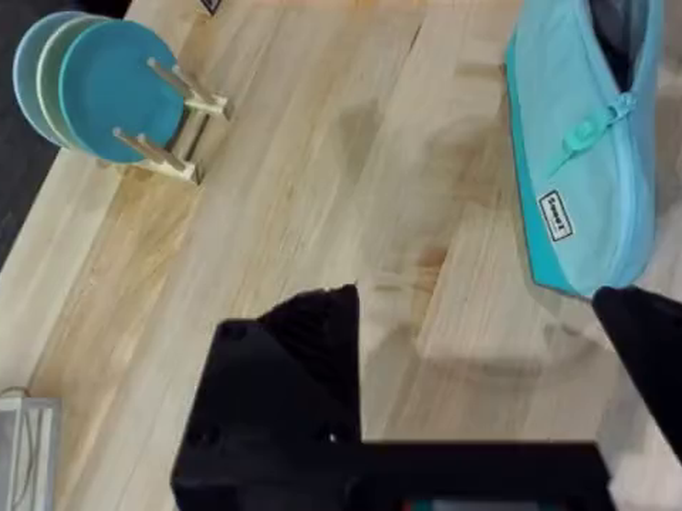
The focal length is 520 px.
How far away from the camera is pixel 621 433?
33.8 cm

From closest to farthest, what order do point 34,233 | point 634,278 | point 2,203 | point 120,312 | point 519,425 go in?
1. point 634,278
2. point 519,425
3. point 120,312
4. point 34,233
5. point 2,203

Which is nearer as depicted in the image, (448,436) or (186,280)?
(448,436)

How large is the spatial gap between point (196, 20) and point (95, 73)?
0.516ft

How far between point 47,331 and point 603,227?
18.58 inches

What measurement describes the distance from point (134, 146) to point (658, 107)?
0.414m

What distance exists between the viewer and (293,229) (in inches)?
17.45

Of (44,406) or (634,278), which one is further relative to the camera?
(44,406)

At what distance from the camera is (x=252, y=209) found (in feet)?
1.506

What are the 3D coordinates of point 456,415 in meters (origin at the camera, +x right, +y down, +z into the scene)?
(0.084, 0.115, 0.370)

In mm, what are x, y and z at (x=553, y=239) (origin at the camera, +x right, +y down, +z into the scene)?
(144, -11, 346)

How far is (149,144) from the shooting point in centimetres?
43.2

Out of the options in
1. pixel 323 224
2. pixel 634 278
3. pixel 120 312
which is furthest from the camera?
pixel 120 312

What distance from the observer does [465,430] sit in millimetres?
366

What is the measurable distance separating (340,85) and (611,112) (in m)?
0.242

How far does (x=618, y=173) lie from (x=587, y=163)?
0.024 meters

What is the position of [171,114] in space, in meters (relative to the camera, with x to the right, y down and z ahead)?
(-0.156, -0.130, 0.485)

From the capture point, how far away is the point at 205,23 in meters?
0.527

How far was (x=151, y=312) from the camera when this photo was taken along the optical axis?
46.1 centimetres

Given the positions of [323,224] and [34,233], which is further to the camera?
[34,233]

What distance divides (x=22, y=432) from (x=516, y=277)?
0.419 metres

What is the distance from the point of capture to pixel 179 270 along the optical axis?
46.4 centimetres

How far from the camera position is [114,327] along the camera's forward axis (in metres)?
0.468
